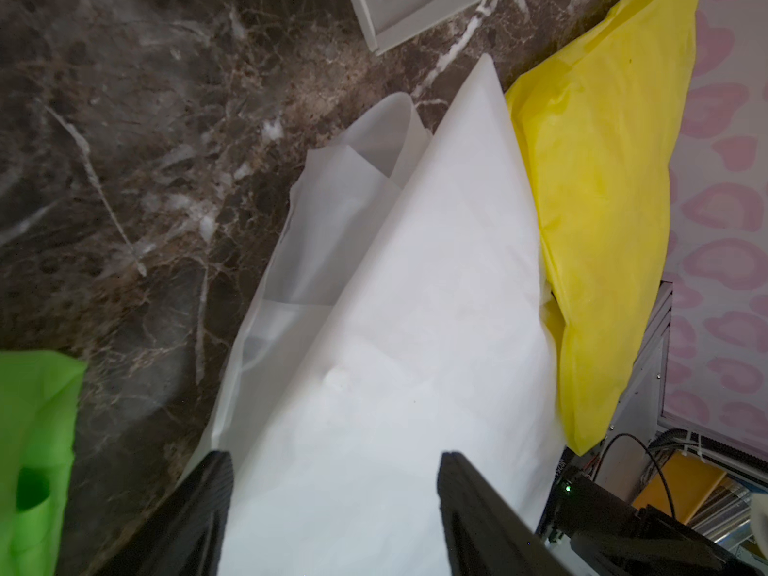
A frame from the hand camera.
Is the white sheet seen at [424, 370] positioned to the left or right of the gripper in this frame?
Right.
Give the along-axis distance from the fingertip plane to the white sheet. [mm]
Approx. 49 mm.
